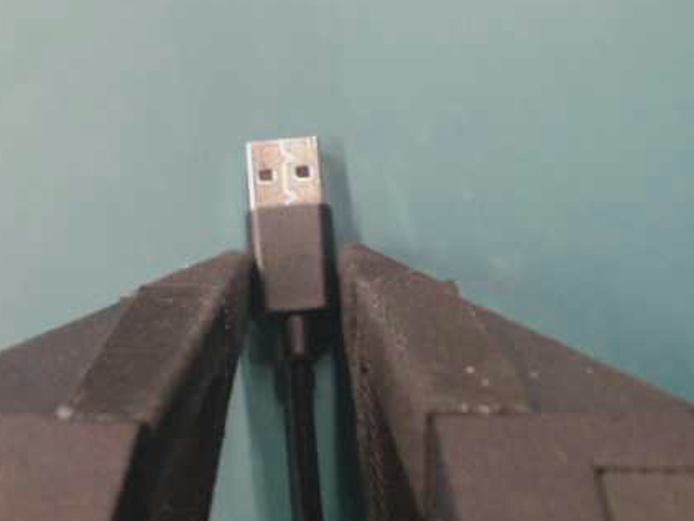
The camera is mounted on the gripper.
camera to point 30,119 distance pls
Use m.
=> 0.165 meters
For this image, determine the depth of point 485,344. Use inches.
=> 4.1 inches
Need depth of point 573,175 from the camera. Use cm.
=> 15.7 centimeters
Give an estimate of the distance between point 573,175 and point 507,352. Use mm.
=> 61 millimeters
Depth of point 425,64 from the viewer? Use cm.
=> 16.3 centimeters
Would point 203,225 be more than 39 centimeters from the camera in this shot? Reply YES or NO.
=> NO
